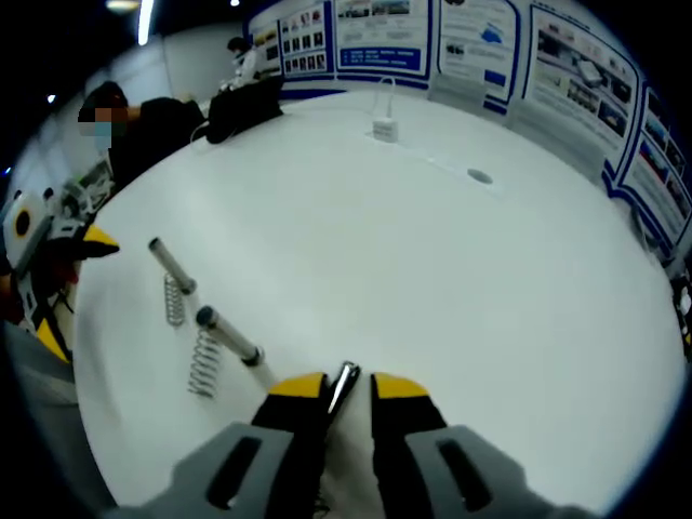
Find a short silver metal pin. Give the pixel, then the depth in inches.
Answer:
(344, 380), 4.5 inches
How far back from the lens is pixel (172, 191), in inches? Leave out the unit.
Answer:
11.1
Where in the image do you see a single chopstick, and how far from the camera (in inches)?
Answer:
Not in the image
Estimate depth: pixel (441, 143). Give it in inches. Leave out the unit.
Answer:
13.8
